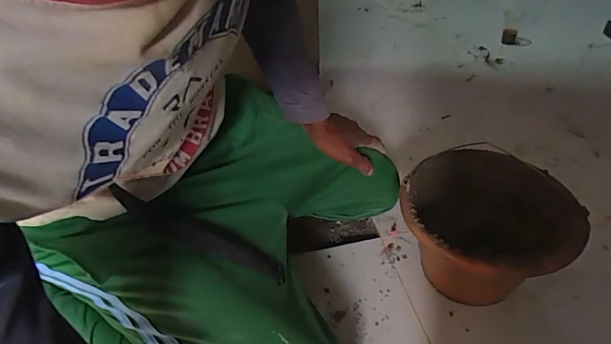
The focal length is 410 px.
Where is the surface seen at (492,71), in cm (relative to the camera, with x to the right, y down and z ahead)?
(60.5, -32.4, 132.6)

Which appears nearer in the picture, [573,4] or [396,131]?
[396,131]

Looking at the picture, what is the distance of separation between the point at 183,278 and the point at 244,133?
0.887 feet

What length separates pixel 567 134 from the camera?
3.343 feet

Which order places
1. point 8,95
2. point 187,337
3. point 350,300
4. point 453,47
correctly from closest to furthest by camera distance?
1. point 8,95
2. point 187,337
3. point 350,300
4. point 453,47

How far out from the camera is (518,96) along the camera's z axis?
117.2cm

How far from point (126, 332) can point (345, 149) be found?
41.4cm

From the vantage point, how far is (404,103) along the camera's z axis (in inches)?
45.75

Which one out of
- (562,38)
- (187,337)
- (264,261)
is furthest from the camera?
(562,38)

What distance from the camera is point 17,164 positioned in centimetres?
20.9

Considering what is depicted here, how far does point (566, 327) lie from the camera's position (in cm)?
63.0

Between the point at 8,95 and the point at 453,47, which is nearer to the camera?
the point at 8,95

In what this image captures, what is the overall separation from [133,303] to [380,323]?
38.3 centimetres

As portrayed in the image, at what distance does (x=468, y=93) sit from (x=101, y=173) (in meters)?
1.139

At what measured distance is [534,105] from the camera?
1.136 meters

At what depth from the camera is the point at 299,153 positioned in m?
0.700

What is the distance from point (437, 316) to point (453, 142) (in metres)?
0.499

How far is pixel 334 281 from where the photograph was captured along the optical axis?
70.7 cm

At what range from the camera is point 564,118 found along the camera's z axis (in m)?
1.079

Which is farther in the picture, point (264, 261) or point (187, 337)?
point (264, 261)

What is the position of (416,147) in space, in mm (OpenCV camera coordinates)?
(274, -60, 1008)

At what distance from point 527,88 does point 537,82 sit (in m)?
0.045

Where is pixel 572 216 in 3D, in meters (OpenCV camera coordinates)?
(0.379, 0.063, 0.577)
